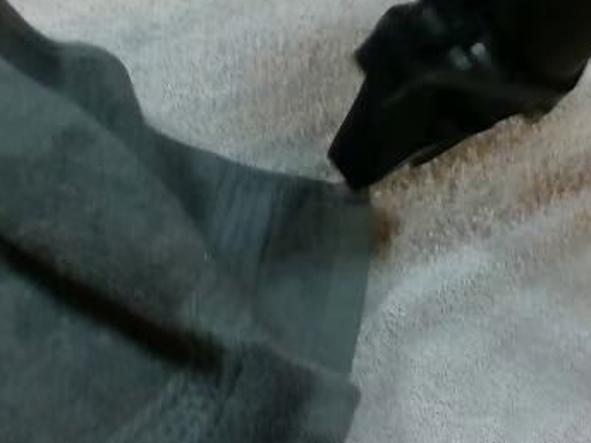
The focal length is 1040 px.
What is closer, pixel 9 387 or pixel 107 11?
pixel 9 387

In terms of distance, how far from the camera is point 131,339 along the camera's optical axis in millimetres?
404

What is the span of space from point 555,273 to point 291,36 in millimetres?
184

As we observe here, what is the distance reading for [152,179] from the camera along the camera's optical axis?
43.6 cm

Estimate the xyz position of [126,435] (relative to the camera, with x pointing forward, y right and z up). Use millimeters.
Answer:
(379, -60, -77)

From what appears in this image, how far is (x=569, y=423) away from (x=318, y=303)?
117 mm

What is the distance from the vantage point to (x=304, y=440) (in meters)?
0.391

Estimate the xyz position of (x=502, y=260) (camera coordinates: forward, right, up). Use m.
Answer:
(0.479, 0.096, -0.017)

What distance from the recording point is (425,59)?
1.223 ft

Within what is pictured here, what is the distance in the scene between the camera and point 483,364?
17.21 inches

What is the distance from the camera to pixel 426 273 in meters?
0.464

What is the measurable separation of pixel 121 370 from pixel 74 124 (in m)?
0.102

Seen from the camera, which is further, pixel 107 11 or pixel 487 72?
pixel 107 11

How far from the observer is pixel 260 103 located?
20.15 inches

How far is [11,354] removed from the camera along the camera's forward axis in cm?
39.2

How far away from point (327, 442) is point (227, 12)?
0.249 meters

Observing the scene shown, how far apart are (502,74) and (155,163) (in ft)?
0.521

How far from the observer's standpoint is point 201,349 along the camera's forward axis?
1.309 feet

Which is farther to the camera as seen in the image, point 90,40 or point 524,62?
point 90,40

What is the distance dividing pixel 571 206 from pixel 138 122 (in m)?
0.211

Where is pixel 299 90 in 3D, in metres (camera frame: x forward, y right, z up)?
(0.524, 0.002, 0.064)
